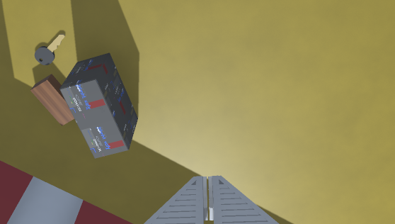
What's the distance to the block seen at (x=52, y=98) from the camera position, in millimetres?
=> 543 millimetres
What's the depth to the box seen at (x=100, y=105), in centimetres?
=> 48.4 centimetres
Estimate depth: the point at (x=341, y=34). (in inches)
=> 20.0 inches
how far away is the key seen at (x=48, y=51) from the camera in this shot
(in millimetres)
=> 528 millimetres
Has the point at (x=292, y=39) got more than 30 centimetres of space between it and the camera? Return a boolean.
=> True
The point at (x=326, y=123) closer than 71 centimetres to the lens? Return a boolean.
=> True
